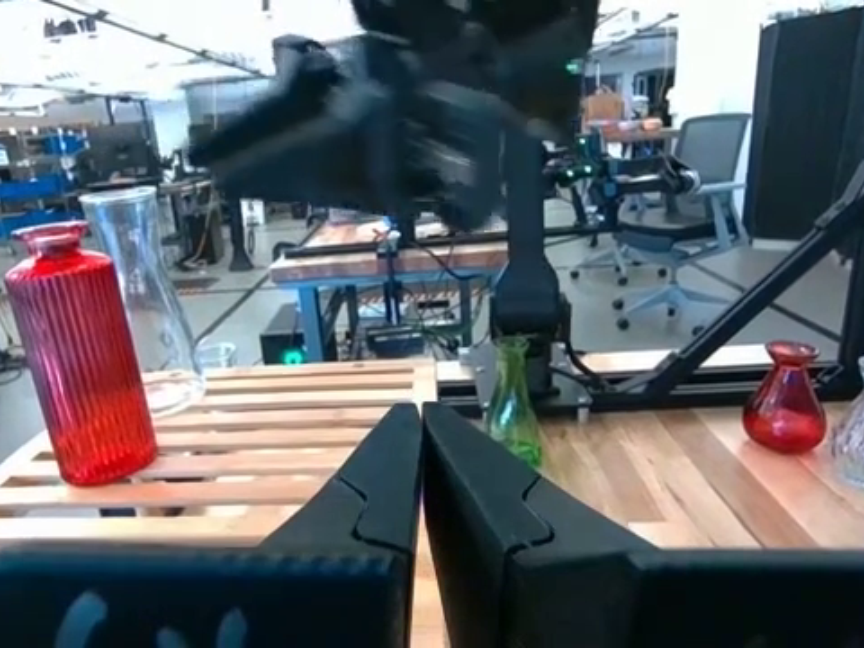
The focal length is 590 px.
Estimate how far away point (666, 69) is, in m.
4.452
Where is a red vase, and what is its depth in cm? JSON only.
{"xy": [783, 416], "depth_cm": 56.5}
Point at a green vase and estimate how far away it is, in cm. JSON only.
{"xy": [510, 420], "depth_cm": 58.4}
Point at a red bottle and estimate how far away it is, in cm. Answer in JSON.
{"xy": [63, 281], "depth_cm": 28.4}
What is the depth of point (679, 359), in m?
0.663
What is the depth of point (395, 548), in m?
0.058
